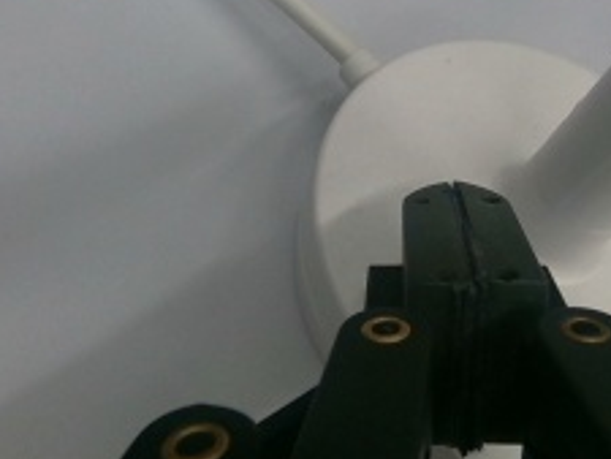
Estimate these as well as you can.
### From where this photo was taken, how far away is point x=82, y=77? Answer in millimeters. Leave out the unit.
155

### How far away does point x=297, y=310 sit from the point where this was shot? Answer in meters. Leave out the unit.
0.136

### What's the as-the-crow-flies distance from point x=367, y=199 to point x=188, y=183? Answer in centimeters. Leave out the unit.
5.0

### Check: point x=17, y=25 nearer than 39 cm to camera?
yes

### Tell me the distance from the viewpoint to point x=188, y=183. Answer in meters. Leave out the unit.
0.146

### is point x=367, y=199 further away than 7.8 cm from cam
yes

